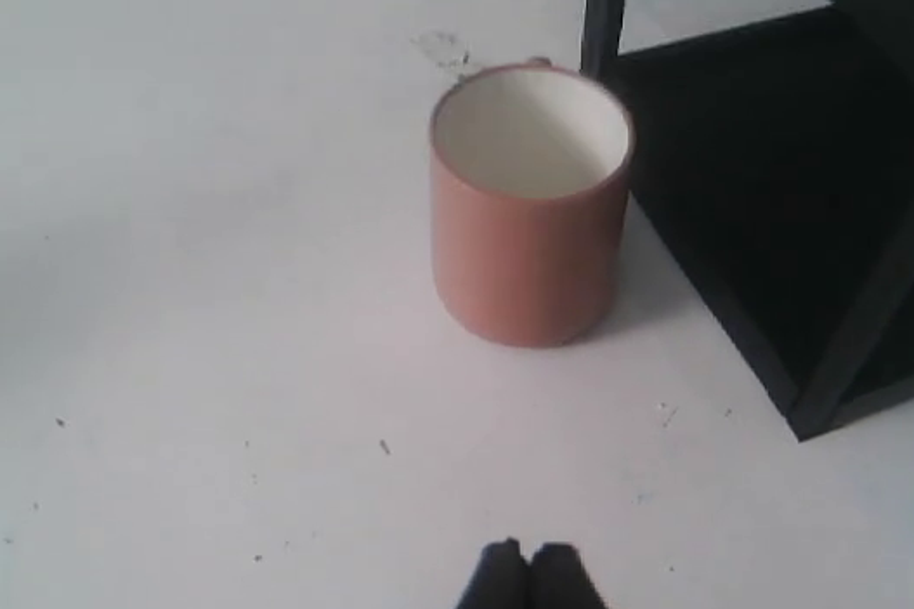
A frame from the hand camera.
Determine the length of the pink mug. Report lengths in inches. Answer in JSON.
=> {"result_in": 4.7}
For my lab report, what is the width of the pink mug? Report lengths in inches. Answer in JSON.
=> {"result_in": 3.1}
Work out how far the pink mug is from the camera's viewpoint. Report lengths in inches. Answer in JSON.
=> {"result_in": 12.2}
